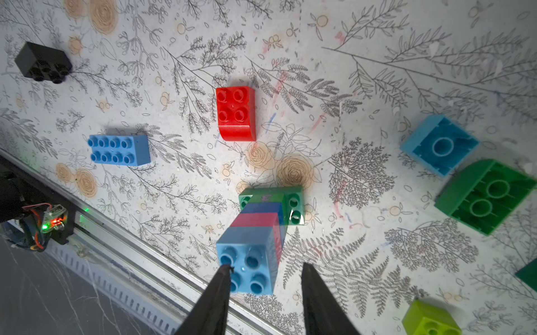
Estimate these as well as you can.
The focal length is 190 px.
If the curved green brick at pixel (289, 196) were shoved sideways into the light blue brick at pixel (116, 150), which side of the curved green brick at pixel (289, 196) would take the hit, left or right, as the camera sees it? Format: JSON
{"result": "left"}
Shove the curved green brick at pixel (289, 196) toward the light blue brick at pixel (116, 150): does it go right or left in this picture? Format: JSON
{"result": "left"}
